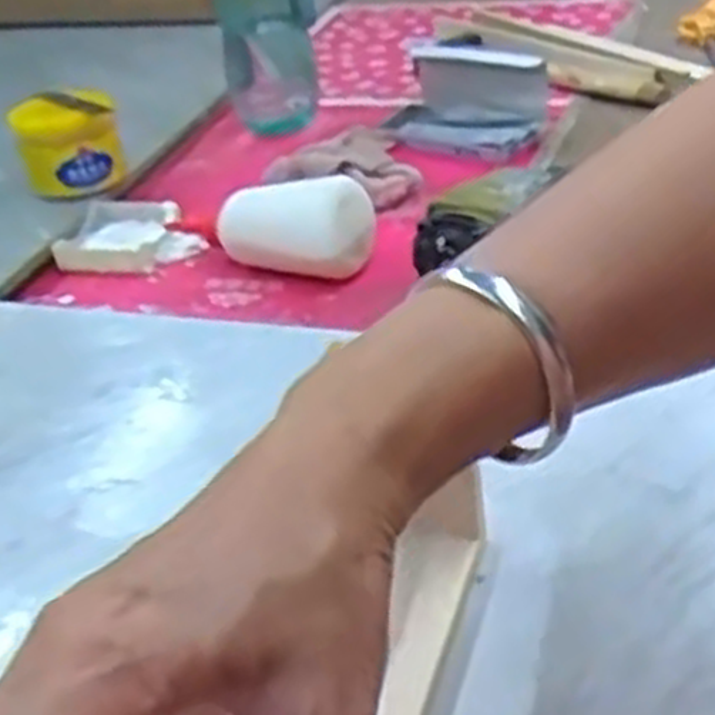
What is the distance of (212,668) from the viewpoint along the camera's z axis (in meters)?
0.255

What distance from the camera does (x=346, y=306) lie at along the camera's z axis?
705 millimetres

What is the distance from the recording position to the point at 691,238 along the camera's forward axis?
1.025ft

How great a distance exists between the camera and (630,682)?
0.418 m

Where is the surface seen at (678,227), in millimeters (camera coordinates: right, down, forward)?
(87, -35, 312)

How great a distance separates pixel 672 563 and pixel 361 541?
23.7 centimetres

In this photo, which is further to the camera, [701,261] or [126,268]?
[126,268]

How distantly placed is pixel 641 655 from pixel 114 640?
24.8cm

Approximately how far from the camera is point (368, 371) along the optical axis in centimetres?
29.9

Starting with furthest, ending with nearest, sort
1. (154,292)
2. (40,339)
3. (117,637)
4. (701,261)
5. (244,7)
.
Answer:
(244,7) → (154,292) → (40,339) → (701,261) → (117,637)

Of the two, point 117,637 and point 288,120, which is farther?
point 288,120

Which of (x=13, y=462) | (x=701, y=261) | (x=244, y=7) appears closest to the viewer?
(x=701, y=261)

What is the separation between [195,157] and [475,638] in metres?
0.606

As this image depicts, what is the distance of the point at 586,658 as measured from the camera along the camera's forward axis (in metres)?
0.431

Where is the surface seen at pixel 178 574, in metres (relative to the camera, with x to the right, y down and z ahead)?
(-0.042, 0.051, 0.262)

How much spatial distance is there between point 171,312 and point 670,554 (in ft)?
1.234

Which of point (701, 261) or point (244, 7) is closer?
point (701, 261)

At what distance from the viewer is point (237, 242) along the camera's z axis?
2.502 ft

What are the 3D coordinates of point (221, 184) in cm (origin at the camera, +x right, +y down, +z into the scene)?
(-11.0, -14.0, 91.7)

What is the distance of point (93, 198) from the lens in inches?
33.88

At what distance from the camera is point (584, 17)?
1.109 metres

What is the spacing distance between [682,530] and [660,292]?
0.203 meters

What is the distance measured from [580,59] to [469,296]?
0.696 metres
